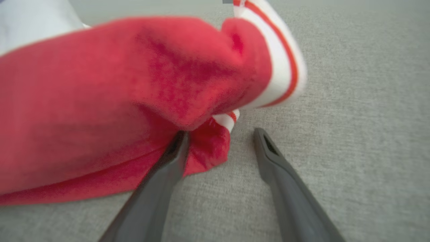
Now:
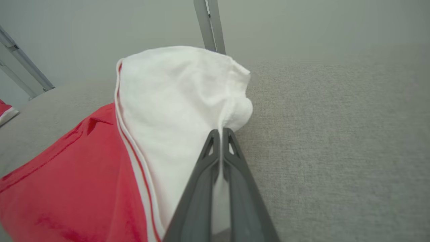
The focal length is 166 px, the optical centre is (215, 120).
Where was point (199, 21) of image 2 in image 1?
out of view
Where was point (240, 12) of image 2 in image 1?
out of view
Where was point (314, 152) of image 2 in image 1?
[401, 124]
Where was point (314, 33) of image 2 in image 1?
out of view
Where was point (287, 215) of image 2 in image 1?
[369, 214]
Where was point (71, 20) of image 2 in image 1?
out of view
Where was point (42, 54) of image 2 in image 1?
out of view
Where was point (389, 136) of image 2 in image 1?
out of view
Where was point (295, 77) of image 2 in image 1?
[356, 24]
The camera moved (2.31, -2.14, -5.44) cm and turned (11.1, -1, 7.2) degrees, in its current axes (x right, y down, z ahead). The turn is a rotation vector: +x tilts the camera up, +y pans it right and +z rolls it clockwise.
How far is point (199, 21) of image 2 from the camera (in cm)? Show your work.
Same point in image 1: out of view, so can't triangulate
Depth ≈ 56.5 cm
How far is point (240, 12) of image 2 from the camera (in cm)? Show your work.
Same point in image 1: out of view, so can't triangulate
Depth ≈ 51.4 cm
